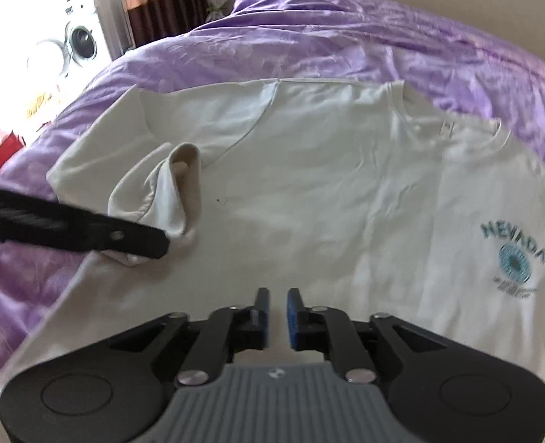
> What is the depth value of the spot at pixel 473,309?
approx. 184mm
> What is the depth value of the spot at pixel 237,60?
approx. 399mm
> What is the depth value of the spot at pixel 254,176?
approx. 276mm
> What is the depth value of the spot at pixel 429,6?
approx. 1054mm
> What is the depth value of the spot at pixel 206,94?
approx. 366mm
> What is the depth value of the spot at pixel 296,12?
approx. 513mm
